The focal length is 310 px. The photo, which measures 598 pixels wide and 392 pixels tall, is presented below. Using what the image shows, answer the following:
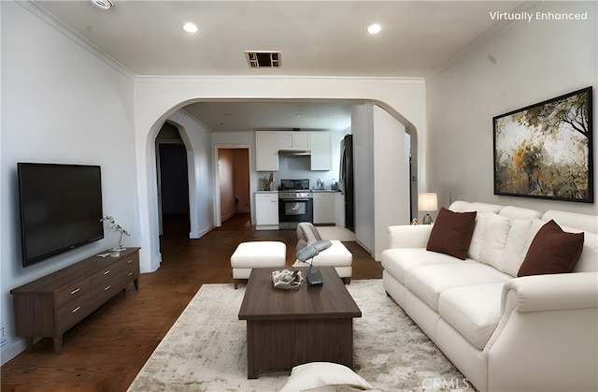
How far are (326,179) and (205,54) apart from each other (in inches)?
222

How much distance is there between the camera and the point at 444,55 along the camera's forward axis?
11.3 ft

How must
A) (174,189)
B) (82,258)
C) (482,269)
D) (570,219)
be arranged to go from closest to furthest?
(570,219) < (482,269) < (82,258) < (174,189)

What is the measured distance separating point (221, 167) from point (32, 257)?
24.5 ft

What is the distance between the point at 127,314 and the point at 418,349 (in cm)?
247

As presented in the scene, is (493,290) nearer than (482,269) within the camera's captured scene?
Yes

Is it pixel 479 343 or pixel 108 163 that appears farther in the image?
pixel 108 163

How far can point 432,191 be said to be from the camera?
4.16 metres

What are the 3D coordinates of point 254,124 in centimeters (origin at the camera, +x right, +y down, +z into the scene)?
(-108, -172, 753)

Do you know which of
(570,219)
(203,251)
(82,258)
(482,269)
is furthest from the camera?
(203,251)

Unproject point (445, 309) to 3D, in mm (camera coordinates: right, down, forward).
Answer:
(895, 692, 1902)

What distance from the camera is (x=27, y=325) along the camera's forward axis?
2.13 m

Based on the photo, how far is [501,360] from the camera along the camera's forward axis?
4.96 ft

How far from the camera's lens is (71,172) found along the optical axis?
2666mm

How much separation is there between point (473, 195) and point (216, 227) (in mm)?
6147

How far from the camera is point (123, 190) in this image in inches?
146

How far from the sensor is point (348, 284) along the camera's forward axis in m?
3.50

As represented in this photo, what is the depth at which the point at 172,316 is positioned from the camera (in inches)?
109

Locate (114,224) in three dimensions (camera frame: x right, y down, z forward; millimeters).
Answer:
(-2006, 305, 3379)

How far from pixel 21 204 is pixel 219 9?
2.02 m

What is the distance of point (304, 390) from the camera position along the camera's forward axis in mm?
1091

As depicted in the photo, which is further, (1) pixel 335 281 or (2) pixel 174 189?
(2) pixel 174 189

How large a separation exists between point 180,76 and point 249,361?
3.52 meters
